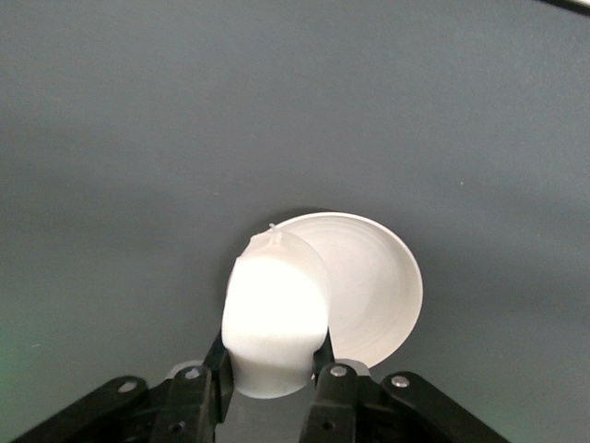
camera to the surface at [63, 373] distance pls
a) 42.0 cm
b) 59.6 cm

a)

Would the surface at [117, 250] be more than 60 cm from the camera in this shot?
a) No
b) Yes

a)

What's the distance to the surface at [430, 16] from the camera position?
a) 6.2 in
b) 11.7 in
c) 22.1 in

b)

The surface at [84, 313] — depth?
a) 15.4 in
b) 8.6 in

a)

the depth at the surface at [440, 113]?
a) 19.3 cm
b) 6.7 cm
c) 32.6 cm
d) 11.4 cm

c)

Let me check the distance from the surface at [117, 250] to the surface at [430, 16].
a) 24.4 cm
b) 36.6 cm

b)

